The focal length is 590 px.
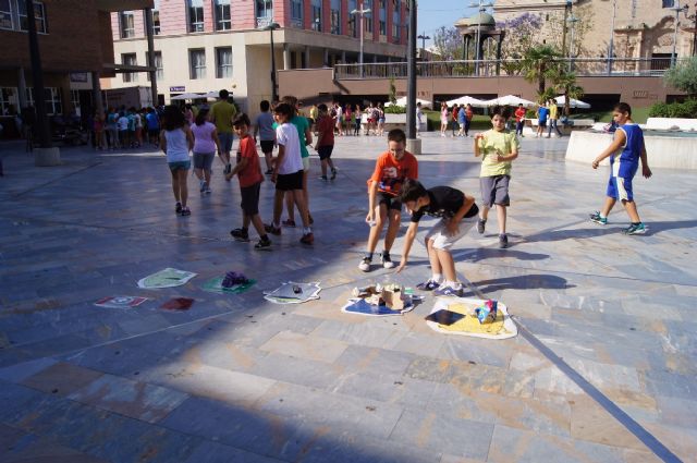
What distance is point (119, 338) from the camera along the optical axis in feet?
15.5

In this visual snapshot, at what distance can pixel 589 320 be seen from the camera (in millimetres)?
5004

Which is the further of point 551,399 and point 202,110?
point 202,110

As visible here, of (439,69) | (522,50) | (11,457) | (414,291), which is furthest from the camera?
(522,50)

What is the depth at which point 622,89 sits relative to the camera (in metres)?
36.2

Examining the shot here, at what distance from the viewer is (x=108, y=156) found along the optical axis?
19906 mm

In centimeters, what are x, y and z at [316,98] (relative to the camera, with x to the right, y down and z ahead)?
(-226, -934, 4178)

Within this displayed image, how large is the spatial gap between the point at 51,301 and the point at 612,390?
4823 mm

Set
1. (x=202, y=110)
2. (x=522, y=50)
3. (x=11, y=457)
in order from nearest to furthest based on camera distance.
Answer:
1. (x=11, y=457)
2. (x=202, y=110)
3. (x=522, y=50)

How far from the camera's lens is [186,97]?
137 ft

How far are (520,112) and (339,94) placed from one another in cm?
1764

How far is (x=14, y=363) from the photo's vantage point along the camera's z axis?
14.2 ft

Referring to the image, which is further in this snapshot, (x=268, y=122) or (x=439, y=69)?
(x=439, y=69)

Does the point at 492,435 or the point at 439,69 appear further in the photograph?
the point at 439,69

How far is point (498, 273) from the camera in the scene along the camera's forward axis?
6293 mm

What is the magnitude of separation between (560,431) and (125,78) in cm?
5163

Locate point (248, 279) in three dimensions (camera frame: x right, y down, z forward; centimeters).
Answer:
(-103, 49, 612)

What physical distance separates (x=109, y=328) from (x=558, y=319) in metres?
3.76

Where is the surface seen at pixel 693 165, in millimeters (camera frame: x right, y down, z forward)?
(8573, -1652, 14789)

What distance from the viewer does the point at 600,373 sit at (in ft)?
13.4

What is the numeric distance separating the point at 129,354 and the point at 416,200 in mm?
2571

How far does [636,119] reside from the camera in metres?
33.0

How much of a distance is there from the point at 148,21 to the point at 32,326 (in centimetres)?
3101
